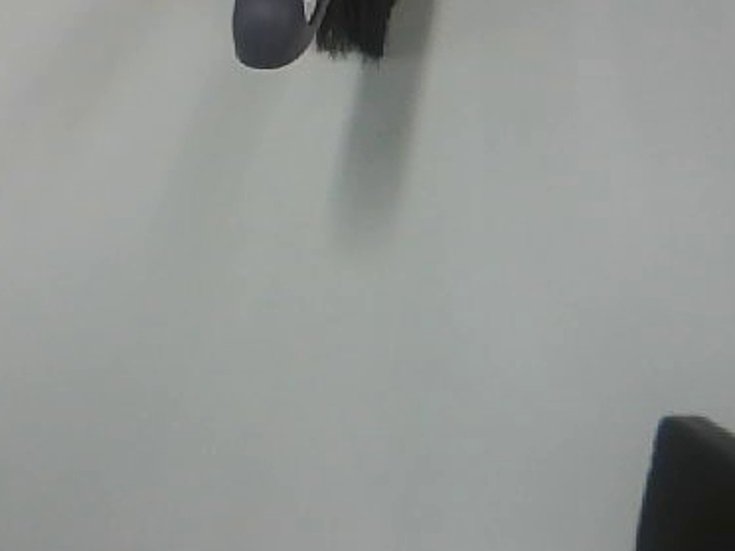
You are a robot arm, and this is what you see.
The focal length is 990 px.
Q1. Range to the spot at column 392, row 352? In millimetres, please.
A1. Around 396 millimetres.

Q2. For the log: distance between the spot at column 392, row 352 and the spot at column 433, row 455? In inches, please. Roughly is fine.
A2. Around 2 inches.

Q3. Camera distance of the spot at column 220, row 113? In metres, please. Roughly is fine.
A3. Around 0.47 metres.

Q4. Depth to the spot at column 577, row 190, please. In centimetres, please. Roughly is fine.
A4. Around 45 centimetres.

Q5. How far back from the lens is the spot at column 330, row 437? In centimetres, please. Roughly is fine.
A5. Around 37 centimetres.

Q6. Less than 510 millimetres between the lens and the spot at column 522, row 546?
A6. Yes.

